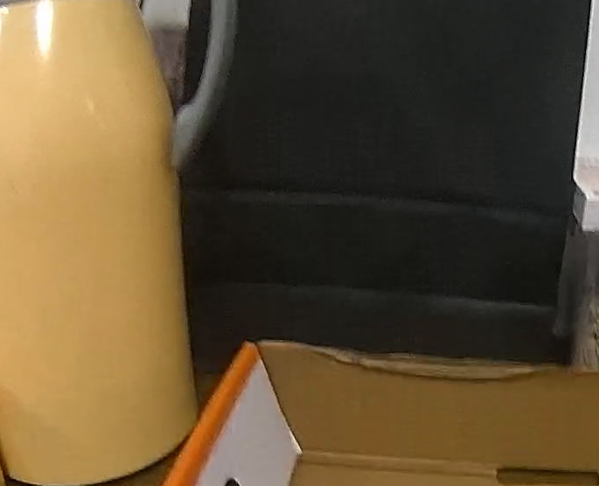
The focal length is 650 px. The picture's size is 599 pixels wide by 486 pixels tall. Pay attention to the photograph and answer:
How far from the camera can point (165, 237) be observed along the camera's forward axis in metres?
0.34

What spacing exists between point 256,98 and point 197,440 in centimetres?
24.2

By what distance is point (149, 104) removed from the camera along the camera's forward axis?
0.32 meters

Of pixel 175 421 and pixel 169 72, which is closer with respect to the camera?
pixel 175 421

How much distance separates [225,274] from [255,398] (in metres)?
0.15

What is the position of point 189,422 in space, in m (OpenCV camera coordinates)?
(-0.067, 0.103, 0.373)

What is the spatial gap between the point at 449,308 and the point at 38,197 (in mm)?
263

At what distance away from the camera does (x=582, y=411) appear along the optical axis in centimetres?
30.5

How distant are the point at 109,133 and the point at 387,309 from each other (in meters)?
0.22

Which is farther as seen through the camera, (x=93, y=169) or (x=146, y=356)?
(x=146, y=356)

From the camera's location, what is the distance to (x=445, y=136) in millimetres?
396

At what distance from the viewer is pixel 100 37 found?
0.978 feet

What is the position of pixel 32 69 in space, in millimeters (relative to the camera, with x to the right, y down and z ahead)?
(-127, -85, 283)

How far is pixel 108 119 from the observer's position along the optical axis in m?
0.30

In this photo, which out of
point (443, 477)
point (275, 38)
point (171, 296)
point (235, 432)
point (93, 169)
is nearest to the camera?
point (235, 432)

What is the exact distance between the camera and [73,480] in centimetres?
31.9

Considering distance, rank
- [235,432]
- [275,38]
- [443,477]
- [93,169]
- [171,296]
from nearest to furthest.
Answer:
[235,432] → [93,169] → [443,477] → [171,296] → [275,38]

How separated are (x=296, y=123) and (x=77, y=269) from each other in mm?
176

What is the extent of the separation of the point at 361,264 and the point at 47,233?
0.21 m

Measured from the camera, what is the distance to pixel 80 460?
1.044ft

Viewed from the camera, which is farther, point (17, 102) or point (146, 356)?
point (146, 356)

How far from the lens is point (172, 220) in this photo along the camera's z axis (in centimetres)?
34.7

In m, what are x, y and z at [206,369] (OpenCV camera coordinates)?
(-0.067, 0.087, 0.455)
